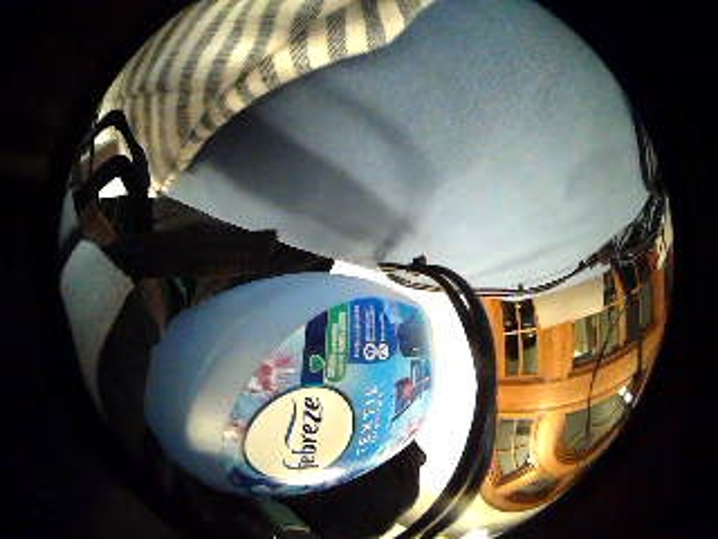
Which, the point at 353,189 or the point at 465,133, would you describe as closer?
the point at 465,133

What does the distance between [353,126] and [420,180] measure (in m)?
0.039

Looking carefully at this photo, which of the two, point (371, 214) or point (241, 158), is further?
point (371, 214)

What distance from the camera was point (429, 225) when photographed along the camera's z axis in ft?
0.349

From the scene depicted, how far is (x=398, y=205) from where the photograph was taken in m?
0.092

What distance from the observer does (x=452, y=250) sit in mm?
133

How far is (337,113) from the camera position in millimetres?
48

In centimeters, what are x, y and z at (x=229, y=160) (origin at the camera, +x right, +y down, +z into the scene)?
(-7.0, -5.2, 6.4)

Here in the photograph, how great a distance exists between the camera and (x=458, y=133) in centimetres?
4.9

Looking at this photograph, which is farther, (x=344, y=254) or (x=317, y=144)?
(x=344, y=254)

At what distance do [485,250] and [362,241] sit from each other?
4.16 inches

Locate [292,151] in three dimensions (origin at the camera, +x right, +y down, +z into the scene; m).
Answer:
(-0.032, -0.048, 0.063)

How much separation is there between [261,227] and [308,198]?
6.8 centimetres

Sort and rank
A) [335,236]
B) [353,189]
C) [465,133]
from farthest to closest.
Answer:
[335,236] → [353,189] → [465,133]

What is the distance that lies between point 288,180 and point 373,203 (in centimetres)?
4.8

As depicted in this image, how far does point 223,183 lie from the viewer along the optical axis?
7.9cm

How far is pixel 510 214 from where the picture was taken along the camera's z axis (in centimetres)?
8.0

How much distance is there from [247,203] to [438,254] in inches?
6.17

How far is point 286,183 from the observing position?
0.082 m

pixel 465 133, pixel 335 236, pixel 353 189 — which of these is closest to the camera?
pixel 465 133

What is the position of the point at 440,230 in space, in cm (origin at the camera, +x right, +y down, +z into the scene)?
(5.2, -2.0, 10.9)

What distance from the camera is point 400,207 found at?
9.4cm
